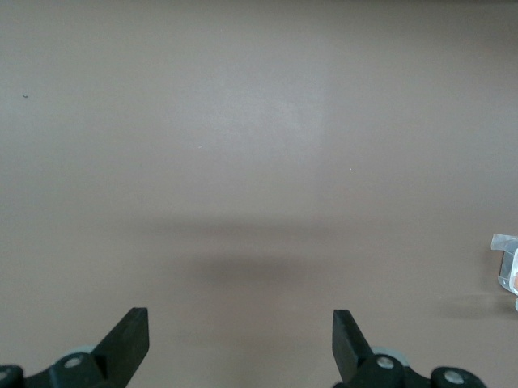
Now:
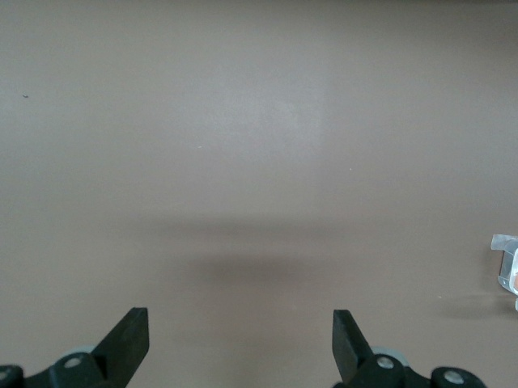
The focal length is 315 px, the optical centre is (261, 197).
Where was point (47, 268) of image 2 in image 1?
[47, 268]
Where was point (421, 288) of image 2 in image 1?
[421, 288]
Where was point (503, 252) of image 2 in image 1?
[502, 252]
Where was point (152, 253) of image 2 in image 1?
[152, 253]
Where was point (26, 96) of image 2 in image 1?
[26, 96]
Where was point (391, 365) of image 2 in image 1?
on the gripper
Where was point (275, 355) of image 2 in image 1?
[275, 355]
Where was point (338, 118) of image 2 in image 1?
[338, 118]
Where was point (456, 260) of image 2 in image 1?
[456, 260]
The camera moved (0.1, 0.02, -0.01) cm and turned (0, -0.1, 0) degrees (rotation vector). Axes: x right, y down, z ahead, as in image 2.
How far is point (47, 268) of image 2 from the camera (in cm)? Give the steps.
In image 1: (47, 268)
Lens distortion: small
Without the rotation = (47, 268) rotated by (0, 0.1, 0) degrees = (48, 268)
Disparity in x = 48 - 47 = 1 px, too small to triangulate
Depth ≈ 58.3 cm
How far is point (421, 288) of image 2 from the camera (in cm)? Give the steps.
In image 1: (421, 288)
Lens distortion: small
Without the rotation = (421, 288) rotated by (0, 0.1, 0) degrees = (422, 288)
Disparity in x = 422 - 421 = 1 px, too small to triangulate
Depth ≈ 60.4 cm
